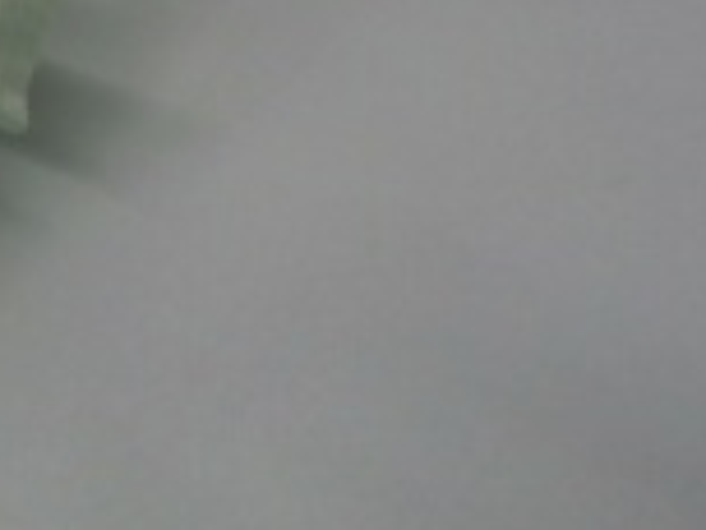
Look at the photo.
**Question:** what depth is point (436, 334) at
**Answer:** 0.193 m

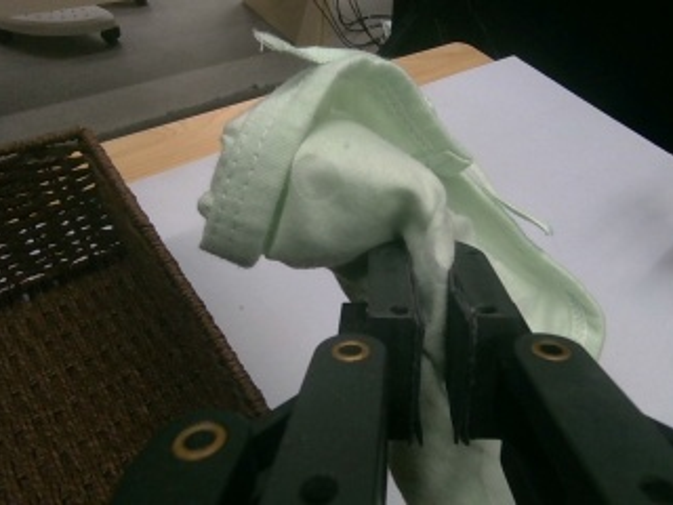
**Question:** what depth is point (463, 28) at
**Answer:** 1.255 m

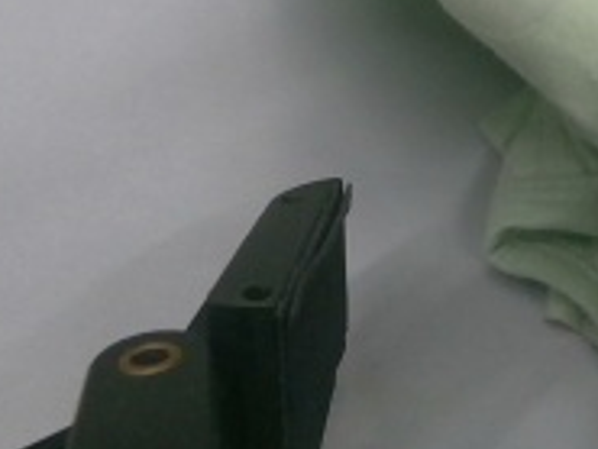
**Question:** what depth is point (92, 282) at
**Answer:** 0.125 m

